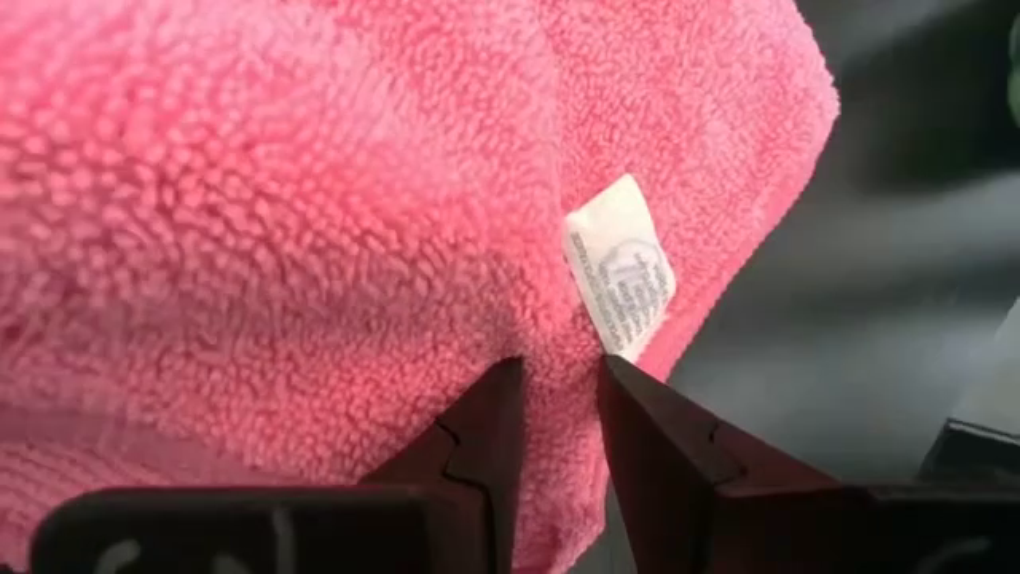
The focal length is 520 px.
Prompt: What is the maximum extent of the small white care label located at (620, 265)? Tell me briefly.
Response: It comes to about 3.5 cm.

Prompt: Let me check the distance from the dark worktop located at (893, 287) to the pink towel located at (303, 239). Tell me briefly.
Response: Estimated: 21.2 cm.

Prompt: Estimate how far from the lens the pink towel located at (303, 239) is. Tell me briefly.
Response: Depth: 7.7 cm.

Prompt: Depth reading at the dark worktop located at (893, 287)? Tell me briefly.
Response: Maybe 19.5 cm.

